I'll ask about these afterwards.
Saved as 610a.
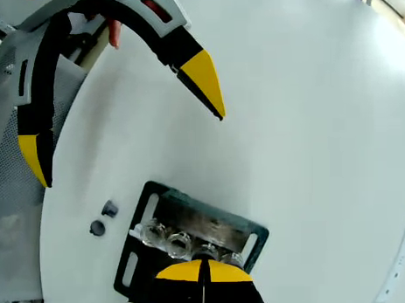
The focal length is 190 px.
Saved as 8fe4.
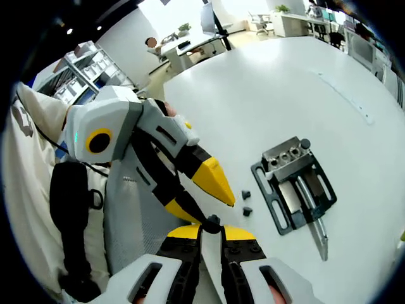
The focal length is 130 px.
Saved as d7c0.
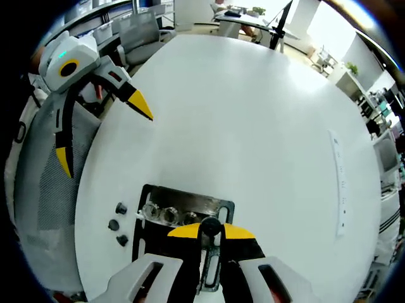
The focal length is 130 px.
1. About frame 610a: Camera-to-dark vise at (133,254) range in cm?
17.5 cm
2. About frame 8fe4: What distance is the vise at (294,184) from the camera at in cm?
19.8 cm
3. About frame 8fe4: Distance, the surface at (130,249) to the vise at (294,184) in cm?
32.6 cm
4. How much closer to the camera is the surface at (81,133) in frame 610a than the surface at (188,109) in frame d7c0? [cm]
3.7 cm
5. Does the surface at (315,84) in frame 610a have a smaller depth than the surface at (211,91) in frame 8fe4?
yes
